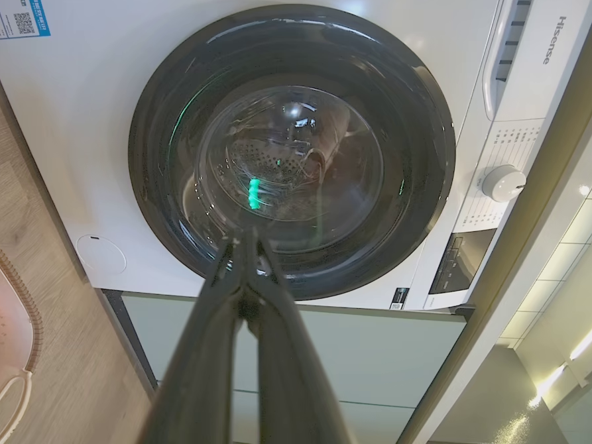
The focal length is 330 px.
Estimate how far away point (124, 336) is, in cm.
98.1
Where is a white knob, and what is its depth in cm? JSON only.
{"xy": [502, 186], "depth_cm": 46.0}
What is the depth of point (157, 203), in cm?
54.2
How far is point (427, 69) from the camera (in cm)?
38.2
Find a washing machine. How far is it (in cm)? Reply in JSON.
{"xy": [314, 105], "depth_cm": 46.3}
